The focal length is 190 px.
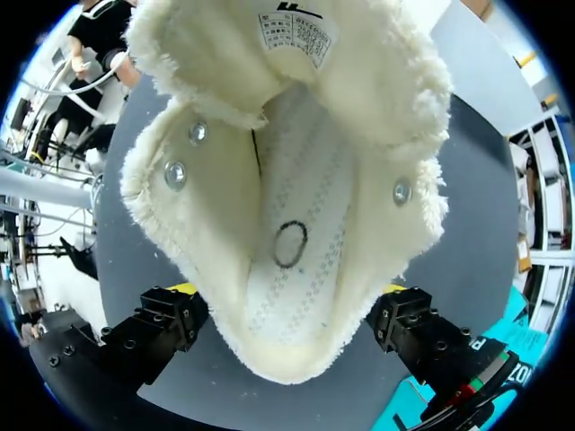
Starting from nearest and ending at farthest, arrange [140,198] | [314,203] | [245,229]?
[140,198] < [245,229] < [314,203]

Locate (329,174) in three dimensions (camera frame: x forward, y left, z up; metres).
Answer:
(0.141, -0.032, 0.029)

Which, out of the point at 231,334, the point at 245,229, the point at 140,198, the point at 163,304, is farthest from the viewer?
the point at 245,229

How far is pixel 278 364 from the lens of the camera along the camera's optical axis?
9.6cm

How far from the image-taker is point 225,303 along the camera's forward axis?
87mm

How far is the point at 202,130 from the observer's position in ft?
0.201

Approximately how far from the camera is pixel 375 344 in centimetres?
13.1

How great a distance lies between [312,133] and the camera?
14.5 cm

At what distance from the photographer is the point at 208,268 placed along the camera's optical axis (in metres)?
0.075

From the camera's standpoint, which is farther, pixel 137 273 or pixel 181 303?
pixel 137 273

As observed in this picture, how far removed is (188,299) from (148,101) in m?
0.215

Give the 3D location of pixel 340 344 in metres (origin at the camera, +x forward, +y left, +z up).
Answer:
(0.086, -0.030, -0.074)

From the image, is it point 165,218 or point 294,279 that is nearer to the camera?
point 165,218

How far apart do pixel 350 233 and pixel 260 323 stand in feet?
0.307

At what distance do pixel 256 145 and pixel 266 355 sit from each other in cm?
15.2

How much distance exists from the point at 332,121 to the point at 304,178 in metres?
0.059

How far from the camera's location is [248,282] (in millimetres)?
125

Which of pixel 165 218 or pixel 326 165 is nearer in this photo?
pixel 165 218

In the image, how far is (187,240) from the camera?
6.1 cm

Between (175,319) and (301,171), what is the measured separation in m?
0.125

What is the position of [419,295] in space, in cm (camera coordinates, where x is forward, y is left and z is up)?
(6.6, -6.0, -3.8)

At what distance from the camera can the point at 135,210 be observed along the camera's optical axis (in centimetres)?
4.0
